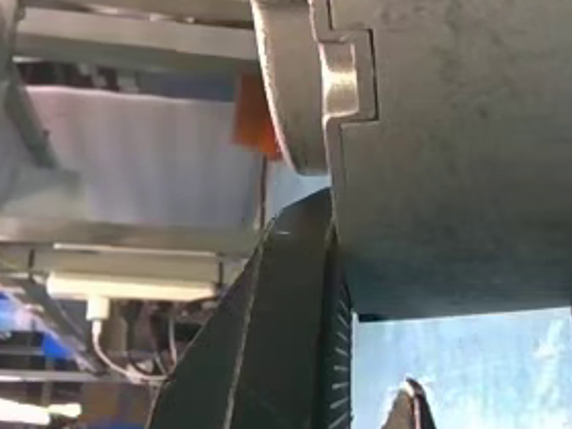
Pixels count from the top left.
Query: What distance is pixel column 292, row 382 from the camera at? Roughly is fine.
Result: roughly 7 cm
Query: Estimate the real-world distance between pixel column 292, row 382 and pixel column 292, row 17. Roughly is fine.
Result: roughly 4 cm
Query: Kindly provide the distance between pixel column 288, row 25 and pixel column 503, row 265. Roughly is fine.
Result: roughly 3 cm
